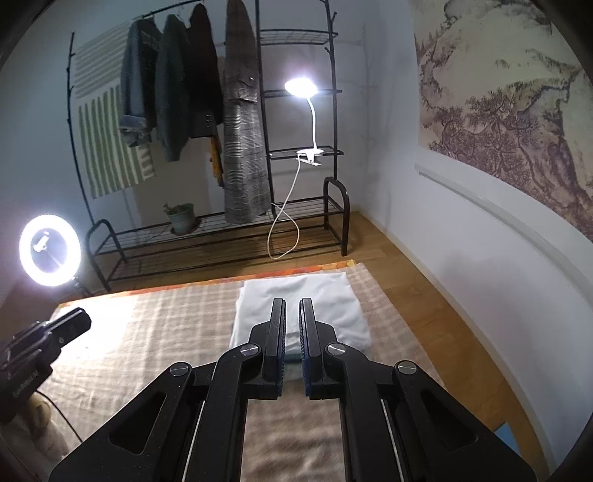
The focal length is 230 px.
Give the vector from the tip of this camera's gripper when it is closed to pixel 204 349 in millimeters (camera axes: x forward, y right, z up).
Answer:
(287, -186, -177)

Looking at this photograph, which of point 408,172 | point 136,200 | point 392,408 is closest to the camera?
point 392,408

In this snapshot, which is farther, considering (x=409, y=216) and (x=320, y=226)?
(x=320, y=226)

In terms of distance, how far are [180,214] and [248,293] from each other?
74.5cm

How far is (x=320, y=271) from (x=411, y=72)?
38.84 inches

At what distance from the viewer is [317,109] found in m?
1.210

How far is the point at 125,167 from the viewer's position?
819 millimetres

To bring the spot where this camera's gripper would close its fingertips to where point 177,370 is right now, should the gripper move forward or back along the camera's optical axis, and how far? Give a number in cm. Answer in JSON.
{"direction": "back", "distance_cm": 6.7}

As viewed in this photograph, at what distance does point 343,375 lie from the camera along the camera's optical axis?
0.069 metres

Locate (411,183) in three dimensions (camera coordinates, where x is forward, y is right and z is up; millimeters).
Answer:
(997, 595, 316)

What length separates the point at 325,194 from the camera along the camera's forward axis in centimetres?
132.6

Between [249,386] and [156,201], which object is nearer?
[249,386]

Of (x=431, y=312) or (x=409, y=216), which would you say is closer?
(x=431, y=312)

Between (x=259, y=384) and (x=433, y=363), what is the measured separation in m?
0.841

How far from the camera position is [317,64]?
3.459ft

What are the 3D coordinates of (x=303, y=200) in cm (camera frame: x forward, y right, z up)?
(129.4, 6.1, 26.6)

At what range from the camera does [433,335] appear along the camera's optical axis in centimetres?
71.9

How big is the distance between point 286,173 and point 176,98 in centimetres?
92.4

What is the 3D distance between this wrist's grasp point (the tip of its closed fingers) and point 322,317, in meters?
0.297

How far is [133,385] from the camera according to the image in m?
0.314

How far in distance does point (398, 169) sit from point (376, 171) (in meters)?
0.259

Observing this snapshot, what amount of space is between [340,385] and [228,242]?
1358 mm

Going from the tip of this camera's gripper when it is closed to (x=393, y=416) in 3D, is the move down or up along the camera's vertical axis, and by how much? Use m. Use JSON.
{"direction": "down", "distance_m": 0.021}

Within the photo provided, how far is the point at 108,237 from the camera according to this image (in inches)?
42.63

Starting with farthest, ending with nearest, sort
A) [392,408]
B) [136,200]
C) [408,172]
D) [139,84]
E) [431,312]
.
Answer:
[136,200], [408,172], [431,312], [139,84], [392,408]

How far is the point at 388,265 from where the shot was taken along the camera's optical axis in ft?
3.655

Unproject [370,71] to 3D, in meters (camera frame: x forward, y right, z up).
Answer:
(1.034, 0.475, 1.076)
